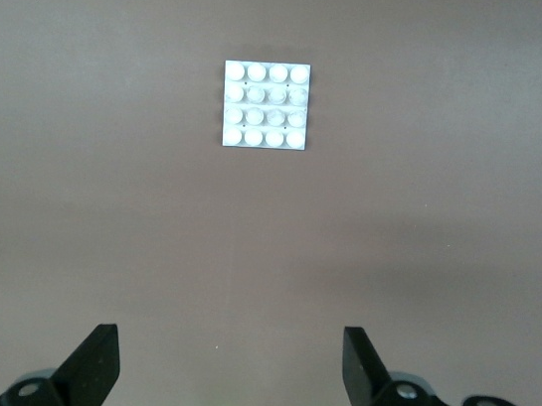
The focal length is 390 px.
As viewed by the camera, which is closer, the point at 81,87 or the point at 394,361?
the point at 81,87

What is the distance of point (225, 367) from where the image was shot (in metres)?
0.680

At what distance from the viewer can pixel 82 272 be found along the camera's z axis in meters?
0.638

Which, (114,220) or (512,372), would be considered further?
(512,372)

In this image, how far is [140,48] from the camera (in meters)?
0.565

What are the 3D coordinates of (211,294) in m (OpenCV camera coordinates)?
(-0.101, 0.154, 0.650)

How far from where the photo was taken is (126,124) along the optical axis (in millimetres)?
589

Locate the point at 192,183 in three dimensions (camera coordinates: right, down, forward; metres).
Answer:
(-0.125, -0.032, 0.610)

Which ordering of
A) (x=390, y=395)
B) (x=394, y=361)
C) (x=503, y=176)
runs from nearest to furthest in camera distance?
(x=390, y=395)
(x=503, y=176)
(x=394, y=361)

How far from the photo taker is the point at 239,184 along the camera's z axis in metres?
0.611

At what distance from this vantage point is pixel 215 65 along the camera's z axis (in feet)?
1.880

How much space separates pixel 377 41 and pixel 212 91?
0.258m

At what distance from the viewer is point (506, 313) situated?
664 mm

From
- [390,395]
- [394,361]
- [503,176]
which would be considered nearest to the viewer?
[390,395]

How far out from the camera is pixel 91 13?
1.816 feet

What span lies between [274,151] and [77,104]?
315 mm

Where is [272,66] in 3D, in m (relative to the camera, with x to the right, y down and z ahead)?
(0.003, -0.204, 0.568)

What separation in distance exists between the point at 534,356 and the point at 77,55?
2.971 feet

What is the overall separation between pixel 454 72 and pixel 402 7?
0.414 feet

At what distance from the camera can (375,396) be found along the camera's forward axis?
114mm

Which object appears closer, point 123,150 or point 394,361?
point 123,150

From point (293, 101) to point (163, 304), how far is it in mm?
398

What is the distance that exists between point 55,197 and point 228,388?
44.5 centimetres
